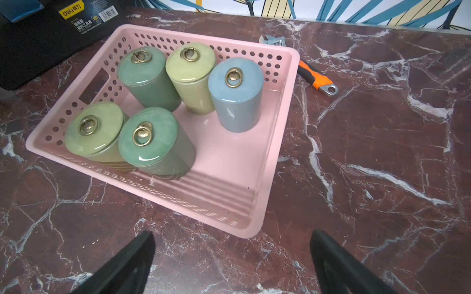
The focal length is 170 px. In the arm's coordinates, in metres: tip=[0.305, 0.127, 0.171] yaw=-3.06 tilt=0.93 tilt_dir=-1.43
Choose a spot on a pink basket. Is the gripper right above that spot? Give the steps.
Pink basket: at (221, 193)
Going straight down, the gripper lands at: (237, 237)
Error right in the picture ≈ -0.029 m
Error up in the picture ≈ 0.056 m
Picture right, in the arm's axes = (cos(yaw), sin(yaw)) = (cos(-3.06), sin(-3.06)) = (-0.997, -0.082)
Picture up, in the arm's axes = (-sin(yaw), cos(yaw)) = (0.082, -0.997)
Move = error right · picture right + error up · picture up = -0.029 · (-0.997, -0.082) + 0.056 · (0.082, -0.997) = (0.034, -0.053) m
Target = tip + move = (0.305, 0.127) + (0.034, -0.053) = (0.339, 0.074) m
Distance to move = √(0.034² + (-0.053)²) = 0.063 m
Lined up (within 0.02 m)? 0.063 ≥ 0.02, so no
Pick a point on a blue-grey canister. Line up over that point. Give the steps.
Blue-grey canister: at (236, 77)
Going straight down, the gripper lands at: (237, 237)
Error right in the picture ≈ 0.000 m
Error up in the picture ≈ 0.179 m
Picture right, in the arm's axes = (cos(yaw), sin(yaw)) = (cos(-3.06), sin(-3.06)) = (-0.997, -0.082)
Picture up, in the arm's axes = (-sin(yaw), cos(yaw)) = (0.082, -0.997)
Move = error right · picture right + error up · picture up = 0.000 · (-0.997, -0.082) + 0.179 · (0.082, -0.997) = (0.015, -0.178) m
Target = tip + move = (0.305, 0.127) + (0.015, -0.178) = (0.320, -0.051) m
Distance to move = √(0.015² + (-0.178)²) = 0.179 m
Lined up before moving (within 0.02 m)? 0.179 ≥ 0.02, so no
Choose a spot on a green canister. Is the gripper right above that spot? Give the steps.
Green canister: at (154, 143)
Going straight down, the gripper lands at: (237, 237)
Error right in the picture ≈ -0.100 m
Error up in the picture ≈ 0.092 m
Picture right, in the arm's axes = (cos(yaw), sin(yaw)) = (cos(-3.06), sin(-3.06)) = (-0.997, -0.082)
Picture up, in the arm's axes = (-sin(yaw), cos(yaw)) = (0.082, -0.997)
Move = error right · picture right + error up · picture up = -0.100 · (-0.997, -0.082) + 0.092 · (0.082, -0.997) = (0.107, -0.084) m
Target = tip + move = (0.305, 0.127) + (0.107, -0.084) = (0.412, 0.043) m
Distance to move = √(0.107² + (-0.084)²) = 0.136 m
Lined up (within 0.02 m)? 0.136 ≥ 0.02, so no
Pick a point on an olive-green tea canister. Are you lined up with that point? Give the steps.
Olive-green tea canister: at (90, 140)
Going straight down, the gripper lands at: (237, 237)
Error right in the picture ≈ -0.185 m
Error up in the picture ≈ 0.098 m
Picture right, in the arm's axes = (cos(yaw), sin(yaw)) = (cos(-3.06), sin(-3.06)) = (-0.997, -0.082)
Picture up, in the arm's axes = (-sin(yaw), cos(yaw)) = (0.082, -0.997)
Move = error right · picture right + error up · picture up = -0.185 · (-0.997, -0.082) + 0.098 · (0.082, -0.997) = (0.192, -0.083) m
Target = tip + move = (0.305, 0.127) + (0.192, -0.083) = (0.497, 0.044) m
Distance to move = √(0.192² + (-0.083)²) = 0.209 m
Lined up (within 0.02 m)? 0.209 ≥ 0.02, so no
